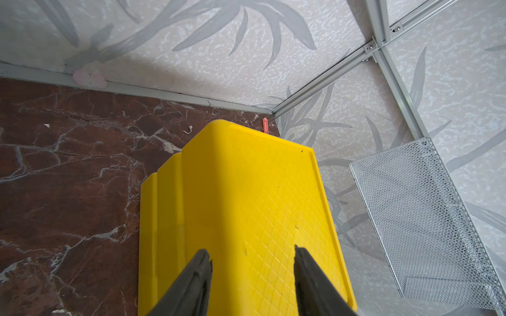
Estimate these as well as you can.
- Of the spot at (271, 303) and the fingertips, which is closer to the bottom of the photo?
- the spot at (271, 303)
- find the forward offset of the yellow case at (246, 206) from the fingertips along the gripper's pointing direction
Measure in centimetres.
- 5 centimetres
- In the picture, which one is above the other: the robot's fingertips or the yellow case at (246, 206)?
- the yellow case at (246, 206)
